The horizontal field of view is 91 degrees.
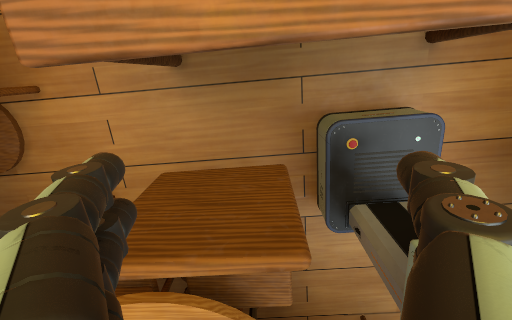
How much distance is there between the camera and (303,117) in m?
1.29

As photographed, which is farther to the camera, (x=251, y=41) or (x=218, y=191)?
(x=218, y=191)

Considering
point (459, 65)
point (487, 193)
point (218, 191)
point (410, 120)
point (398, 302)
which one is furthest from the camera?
point (487, 193)

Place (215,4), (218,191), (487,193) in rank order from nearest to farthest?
(215,4)
(218,191)
(487,193)

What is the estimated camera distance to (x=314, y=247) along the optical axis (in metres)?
1.55

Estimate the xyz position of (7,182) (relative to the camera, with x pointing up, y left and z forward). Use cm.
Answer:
(-12.8, 141.5, 144.3)

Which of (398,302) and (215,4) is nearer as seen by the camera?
(215,4)

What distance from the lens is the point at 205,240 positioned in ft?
1.59

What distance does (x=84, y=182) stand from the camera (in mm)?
108

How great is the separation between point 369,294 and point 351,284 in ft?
0.49

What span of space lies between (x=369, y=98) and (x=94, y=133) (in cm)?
142.8

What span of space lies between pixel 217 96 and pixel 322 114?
537 mm

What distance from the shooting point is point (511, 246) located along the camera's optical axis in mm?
70

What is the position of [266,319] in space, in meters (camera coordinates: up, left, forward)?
(-1.099, -0.072, 1.747)

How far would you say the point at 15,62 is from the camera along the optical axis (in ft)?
4.04

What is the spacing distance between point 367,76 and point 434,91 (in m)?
0.34

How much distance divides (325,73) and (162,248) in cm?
107.6

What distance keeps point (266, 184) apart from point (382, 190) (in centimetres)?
68.8

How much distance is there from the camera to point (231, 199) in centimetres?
63.6

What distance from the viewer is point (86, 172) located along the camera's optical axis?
11.6 cm

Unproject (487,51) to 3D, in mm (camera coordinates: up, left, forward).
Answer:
(504, -1075, 1177)

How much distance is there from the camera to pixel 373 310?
5.586 ft

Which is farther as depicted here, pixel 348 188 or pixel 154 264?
pixel 348 188
